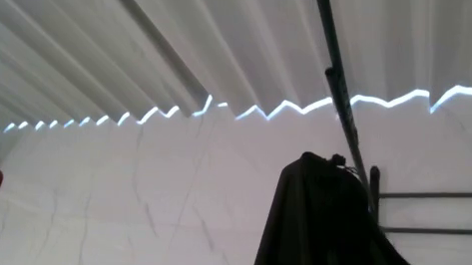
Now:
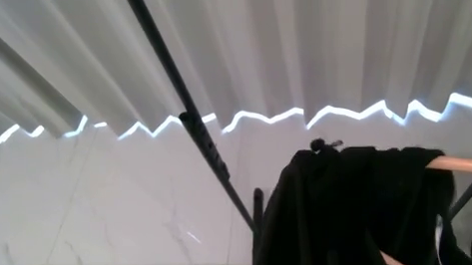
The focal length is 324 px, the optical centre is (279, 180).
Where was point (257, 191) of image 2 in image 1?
[374, 169]
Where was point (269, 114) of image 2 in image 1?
[388, 97]
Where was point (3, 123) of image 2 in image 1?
[146, 105]
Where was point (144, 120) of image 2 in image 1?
[260, 103]
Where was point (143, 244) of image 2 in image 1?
[258, 215]
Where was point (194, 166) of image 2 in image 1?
[308, 146]
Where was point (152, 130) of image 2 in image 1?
[267, 113]
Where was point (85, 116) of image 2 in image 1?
[210, 96]
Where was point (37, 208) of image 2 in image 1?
[170, 177]
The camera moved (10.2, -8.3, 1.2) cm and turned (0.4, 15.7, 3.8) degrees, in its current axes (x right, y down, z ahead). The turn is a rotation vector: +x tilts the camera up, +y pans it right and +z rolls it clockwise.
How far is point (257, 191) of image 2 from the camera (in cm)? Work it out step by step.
In image 1: (374, 169)
Lens distortion: small
Corrected for the turn = (374, 169) rotated by (-0.4, -15.7, -3.8) degrees = (282, 169)
Parallax in x = 282 − 257 = 25 px
Pixels from centre = 282 − 279 = 3 px
Depth = (focal length × move right − pixels from centre × move ahead) ÷ parallax = (324 × 10.2 − 3 × 1.2) ÷ 25 = (3304.8 − 3.6) ÷ 25 = 3301.2 ÷ 25 = 132.0 cm
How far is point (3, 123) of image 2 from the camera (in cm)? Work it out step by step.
In image 1: (146, 105)
Lens distortion: too large to triangulate
Estimated depth ≈ 165.7 cm
